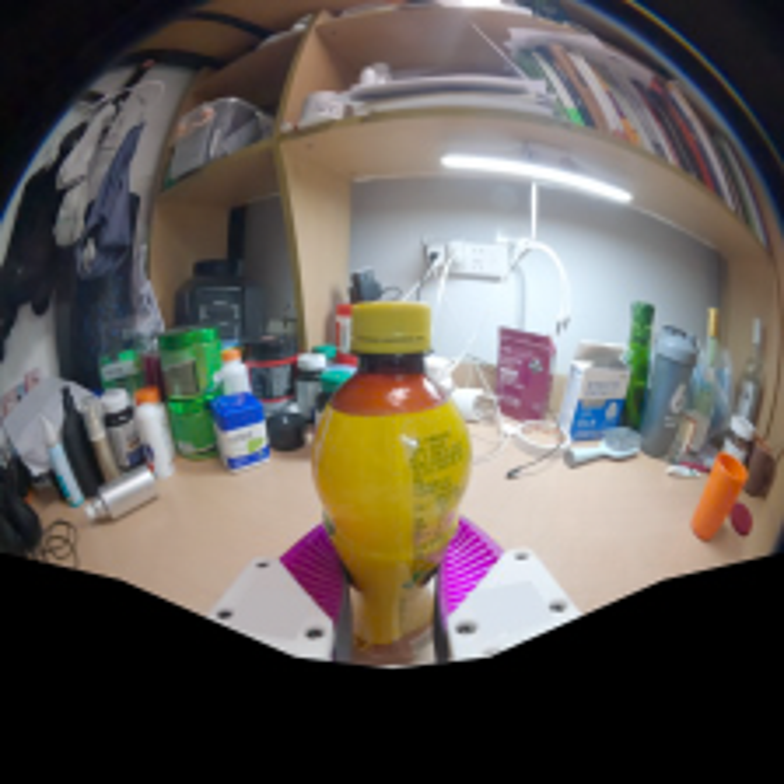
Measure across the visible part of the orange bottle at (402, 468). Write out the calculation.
Physical size ≈ 4.4 cm
Edge pixels: (320, 490), (469, 451)
Size in pixels = √((469 − 320)² + (490 − 451)²) = 154 px
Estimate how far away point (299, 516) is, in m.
0.286
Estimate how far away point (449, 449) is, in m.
0.082
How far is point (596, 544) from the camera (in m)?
0.232
